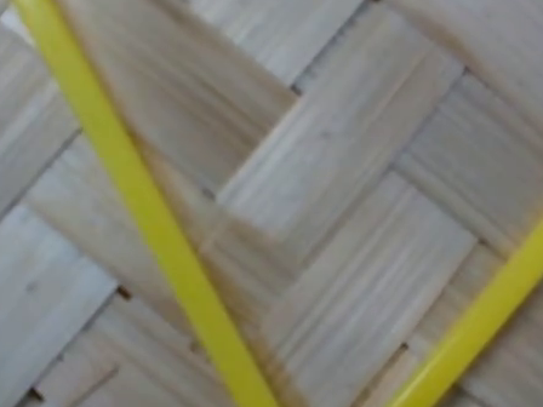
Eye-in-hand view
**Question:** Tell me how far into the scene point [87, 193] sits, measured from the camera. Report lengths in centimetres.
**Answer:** Around 10.6 centimetres.

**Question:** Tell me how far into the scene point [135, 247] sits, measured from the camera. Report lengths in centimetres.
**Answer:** Around 10.5 centimetres.

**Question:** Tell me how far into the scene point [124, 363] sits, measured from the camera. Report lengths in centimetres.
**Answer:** Around 10.5 centimetres.

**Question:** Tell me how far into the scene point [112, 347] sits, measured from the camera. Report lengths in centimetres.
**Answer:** Around 10.5 centimetres.

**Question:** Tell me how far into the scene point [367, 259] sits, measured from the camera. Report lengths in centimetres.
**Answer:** Around 10.6 centimetres.

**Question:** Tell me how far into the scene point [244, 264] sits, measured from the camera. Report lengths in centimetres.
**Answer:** Around 10.6 centimetres.

